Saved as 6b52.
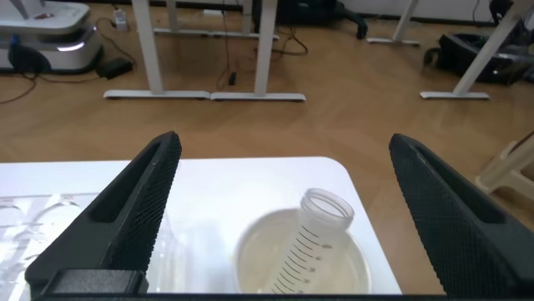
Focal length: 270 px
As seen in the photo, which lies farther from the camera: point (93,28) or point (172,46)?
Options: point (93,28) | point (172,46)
point (172,46)
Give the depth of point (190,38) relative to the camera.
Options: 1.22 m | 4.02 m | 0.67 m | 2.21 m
2.21 m
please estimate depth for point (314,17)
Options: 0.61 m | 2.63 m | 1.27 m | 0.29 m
2.63 m
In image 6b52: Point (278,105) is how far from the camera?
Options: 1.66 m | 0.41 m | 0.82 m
1.66 m
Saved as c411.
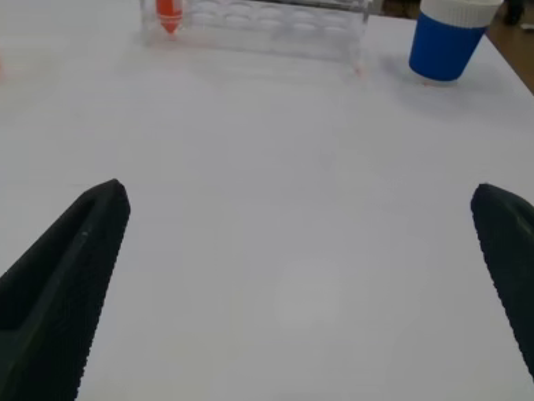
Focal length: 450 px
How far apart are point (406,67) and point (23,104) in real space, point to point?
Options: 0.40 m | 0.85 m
0.40 m
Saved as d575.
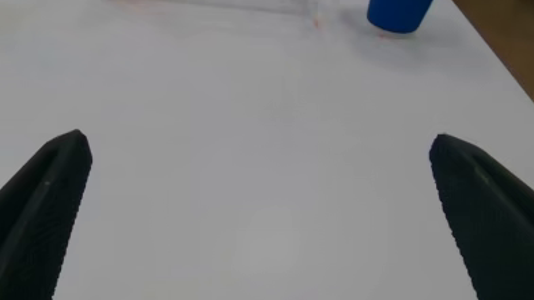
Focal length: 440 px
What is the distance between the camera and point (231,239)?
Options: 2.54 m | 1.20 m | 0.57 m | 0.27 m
0.27 m
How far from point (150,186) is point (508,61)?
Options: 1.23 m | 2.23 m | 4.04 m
2.23 m
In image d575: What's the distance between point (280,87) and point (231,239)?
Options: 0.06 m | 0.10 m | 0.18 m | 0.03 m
0.18 m
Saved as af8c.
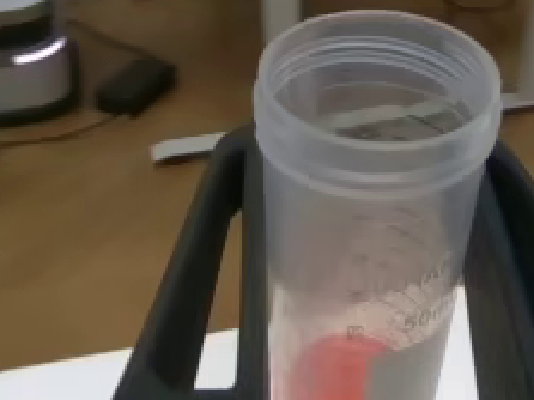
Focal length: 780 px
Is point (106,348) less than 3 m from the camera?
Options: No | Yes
Yes
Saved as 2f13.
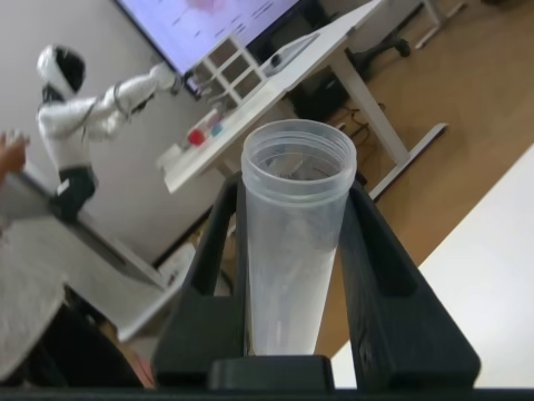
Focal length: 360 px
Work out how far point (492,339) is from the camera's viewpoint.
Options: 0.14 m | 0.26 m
0.26 m
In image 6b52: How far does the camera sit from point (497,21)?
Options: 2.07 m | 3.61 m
2.07 m
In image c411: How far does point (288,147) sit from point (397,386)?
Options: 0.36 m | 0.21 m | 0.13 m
0.21 m
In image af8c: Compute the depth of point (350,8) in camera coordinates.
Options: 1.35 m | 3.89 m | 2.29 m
2.29 m
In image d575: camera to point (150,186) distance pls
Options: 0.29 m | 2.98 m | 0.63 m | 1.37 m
0.29 m
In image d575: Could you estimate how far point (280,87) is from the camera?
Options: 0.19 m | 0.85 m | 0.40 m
0.40 m
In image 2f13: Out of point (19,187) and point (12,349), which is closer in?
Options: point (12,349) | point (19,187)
point (12,349)
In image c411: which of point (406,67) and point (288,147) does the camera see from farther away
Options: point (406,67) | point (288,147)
point (406,67)
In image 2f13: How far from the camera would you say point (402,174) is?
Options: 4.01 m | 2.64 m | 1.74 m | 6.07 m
1.74 m
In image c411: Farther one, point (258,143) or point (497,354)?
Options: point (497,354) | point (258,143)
point (258,143)
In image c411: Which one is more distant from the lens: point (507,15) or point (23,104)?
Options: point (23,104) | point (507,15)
point (507,15)
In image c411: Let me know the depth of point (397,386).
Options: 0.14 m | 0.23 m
0.23 m
